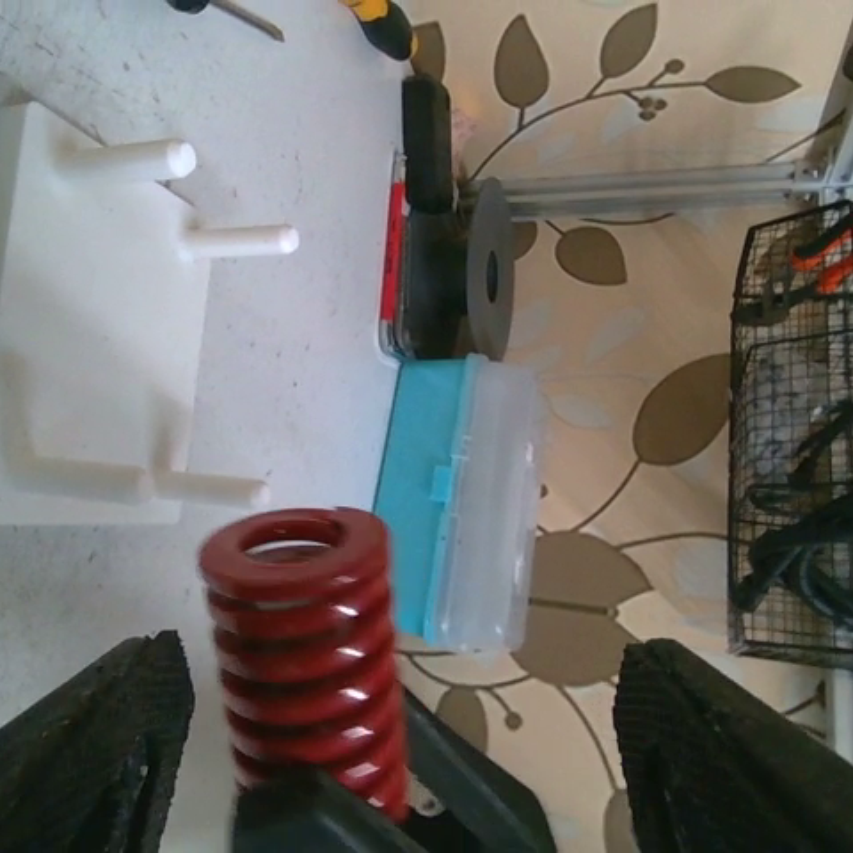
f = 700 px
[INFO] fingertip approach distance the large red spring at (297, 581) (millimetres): 10
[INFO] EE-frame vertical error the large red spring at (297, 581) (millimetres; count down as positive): -8
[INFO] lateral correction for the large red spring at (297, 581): left
